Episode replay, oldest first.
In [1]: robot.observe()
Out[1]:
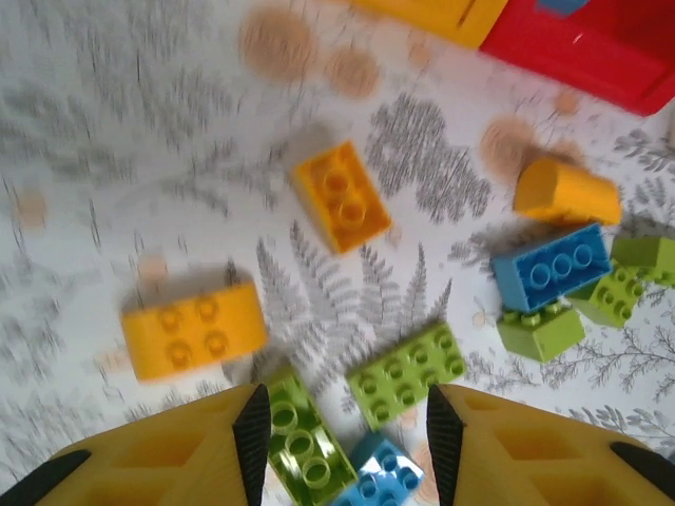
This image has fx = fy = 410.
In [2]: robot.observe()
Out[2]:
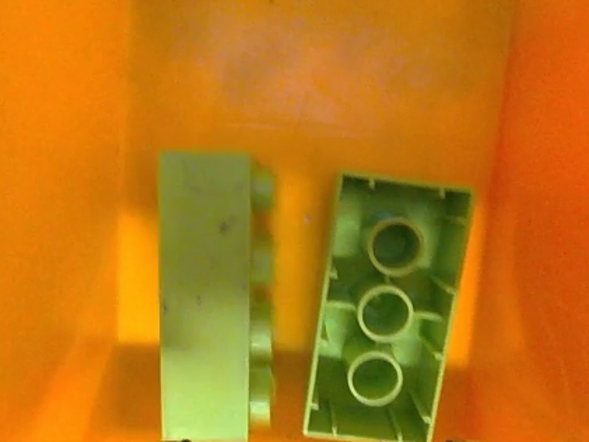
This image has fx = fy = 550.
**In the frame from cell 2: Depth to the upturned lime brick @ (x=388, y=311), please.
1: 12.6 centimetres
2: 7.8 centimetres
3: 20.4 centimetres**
1

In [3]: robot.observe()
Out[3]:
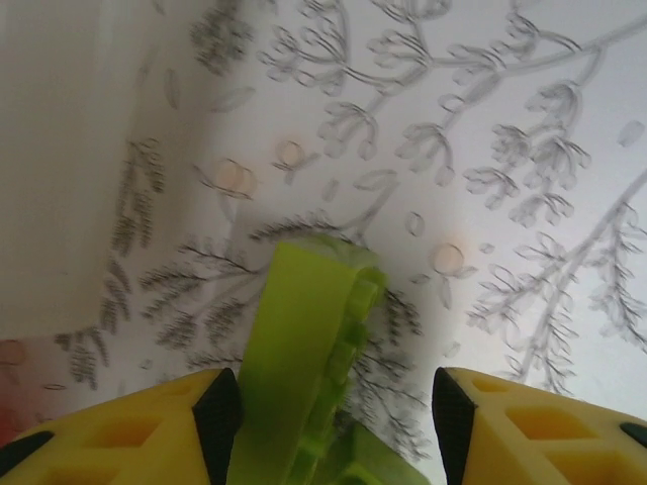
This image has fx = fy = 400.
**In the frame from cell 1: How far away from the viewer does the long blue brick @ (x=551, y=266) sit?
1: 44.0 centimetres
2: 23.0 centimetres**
2

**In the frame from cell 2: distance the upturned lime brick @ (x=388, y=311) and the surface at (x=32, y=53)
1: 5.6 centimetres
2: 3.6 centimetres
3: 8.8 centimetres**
3

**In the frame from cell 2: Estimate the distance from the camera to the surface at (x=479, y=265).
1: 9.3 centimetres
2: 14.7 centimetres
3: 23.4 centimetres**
2

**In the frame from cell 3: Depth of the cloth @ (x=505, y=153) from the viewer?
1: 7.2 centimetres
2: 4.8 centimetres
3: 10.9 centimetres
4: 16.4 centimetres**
3

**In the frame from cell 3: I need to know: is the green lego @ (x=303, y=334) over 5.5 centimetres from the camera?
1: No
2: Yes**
2

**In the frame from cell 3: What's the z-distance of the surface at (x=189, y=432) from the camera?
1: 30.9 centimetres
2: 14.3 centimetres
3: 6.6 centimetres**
3

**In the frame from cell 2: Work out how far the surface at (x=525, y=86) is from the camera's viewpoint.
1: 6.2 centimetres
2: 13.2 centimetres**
2

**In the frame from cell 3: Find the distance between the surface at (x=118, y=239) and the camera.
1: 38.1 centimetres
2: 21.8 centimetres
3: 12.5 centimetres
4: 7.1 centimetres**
3

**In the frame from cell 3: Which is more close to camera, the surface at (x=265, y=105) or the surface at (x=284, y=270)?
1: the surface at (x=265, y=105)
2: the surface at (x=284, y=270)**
2

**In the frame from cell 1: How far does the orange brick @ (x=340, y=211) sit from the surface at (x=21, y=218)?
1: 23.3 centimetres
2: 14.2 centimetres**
2

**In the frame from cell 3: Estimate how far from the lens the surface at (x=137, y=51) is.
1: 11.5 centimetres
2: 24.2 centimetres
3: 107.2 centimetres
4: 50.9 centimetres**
1

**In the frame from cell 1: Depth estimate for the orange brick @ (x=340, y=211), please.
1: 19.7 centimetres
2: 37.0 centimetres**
1

